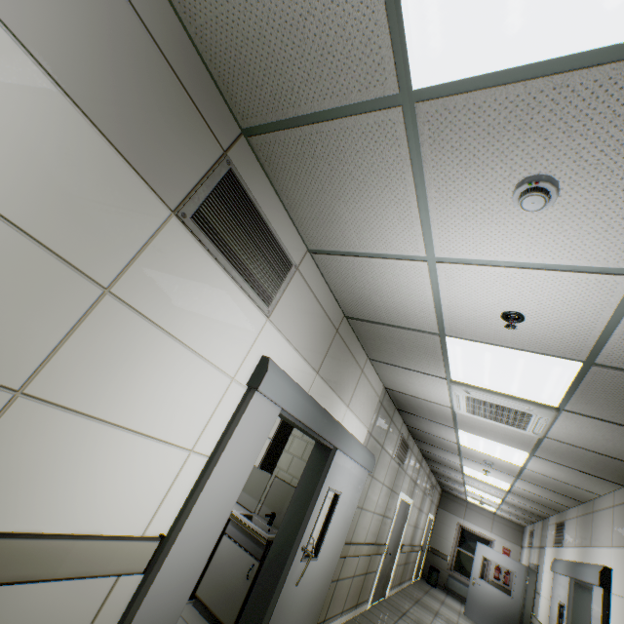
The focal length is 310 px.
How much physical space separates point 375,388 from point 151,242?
3760 mm

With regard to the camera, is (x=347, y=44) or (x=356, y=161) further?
(x=356, y=161)

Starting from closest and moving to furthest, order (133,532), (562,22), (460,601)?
(562,22), (133,532), (460,601)

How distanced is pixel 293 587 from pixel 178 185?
3.87 metres

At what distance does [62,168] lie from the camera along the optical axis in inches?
47.4

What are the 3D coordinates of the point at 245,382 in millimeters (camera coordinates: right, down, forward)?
(-480, 508, 2242)

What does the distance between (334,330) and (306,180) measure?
165 centimetres

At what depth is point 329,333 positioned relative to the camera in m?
3.14

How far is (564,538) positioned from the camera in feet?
20.5

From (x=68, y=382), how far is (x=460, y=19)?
203cm

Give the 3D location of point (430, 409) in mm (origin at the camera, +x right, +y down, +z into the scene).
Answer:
(1806, 1494, 4758)

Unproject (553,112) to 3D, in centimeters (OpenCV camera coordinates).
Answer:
(89, -73, 115)

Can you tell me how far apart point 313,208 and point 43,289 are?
1.53 m

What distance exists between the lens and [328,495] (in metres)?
3.76

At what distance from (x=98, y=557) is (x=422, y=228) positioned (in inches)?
95.6

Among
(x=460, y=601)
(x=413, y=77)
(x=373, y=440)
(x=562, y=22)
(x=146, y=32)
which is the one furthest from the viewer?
(x=460, y=601)

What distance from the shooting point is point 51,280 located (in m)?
1.23

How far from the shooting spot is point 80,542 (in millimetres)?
1431

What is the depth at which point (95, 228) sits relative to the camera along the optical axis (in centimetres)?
133

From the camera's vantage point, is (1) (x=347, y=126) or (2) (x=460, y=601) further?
(2) (x=460, y=601)

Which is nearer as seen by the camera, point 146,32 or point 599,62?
point 599,62

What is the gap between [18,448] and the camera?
4.03 feet

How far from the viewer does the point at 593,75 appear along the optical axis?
1.02 metres
